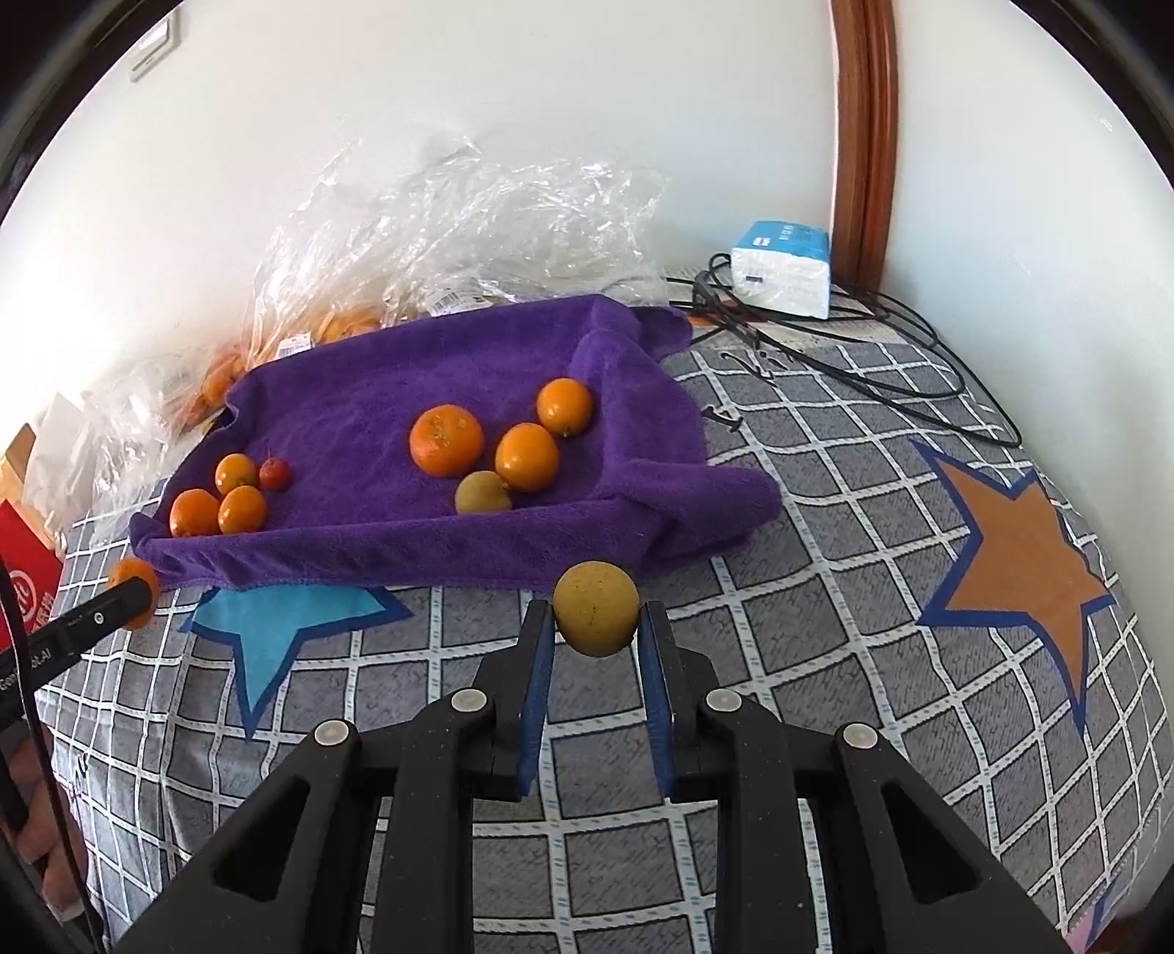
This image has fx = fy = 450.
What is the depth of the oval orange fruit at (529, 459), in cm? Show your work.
Actual size ≈ 3.3 cm
Opposite edges: (505, 435), (552, 482)
Size in the image = √((552 - 505)² + (482 - 435)²) = 66 px
Depth = focal length × actual size / size in the image = 450 × 3.3 / 66 = 22.5 cm
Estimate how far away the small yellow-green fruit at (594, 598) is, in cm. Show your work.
Actual size ≈ 2.5 cm
Opposite edges: (582, 562), (612, 653)
Size in the image = √((612 - 582)² + (653 - 562)²) = 96 px
Depth = focal length × actual size / size in the image = 450 × 2.5 / 96 = 11.7 cm
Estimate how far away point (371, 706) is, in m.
0.161
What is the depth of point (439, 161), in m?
0.337
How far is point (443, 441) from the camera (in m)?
0.224
